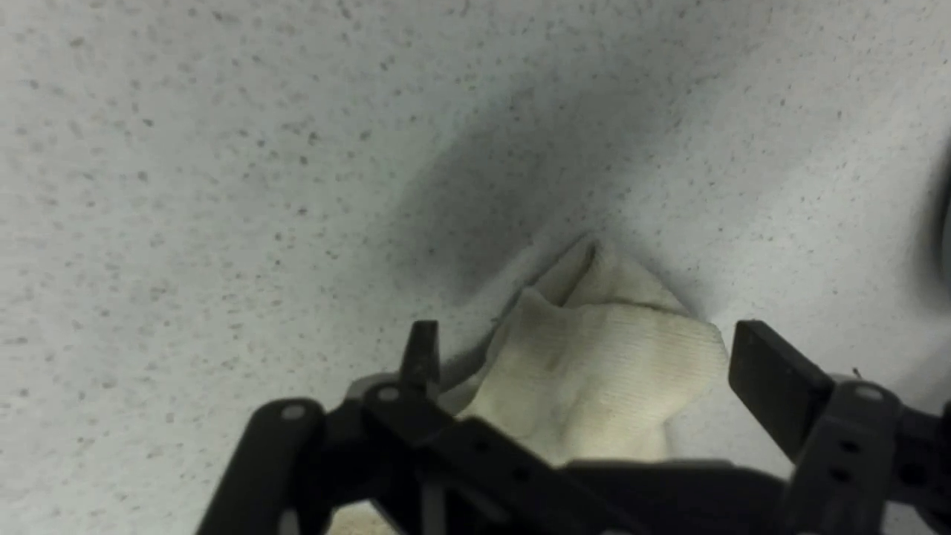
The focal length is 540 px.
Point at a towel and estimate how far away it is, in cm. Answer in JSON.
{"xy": [602, 357], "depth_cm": 19.3}
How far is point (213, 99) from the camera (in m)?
0.127
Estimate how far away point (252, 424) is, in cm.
10.5
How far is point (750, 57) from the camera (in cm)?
18.6
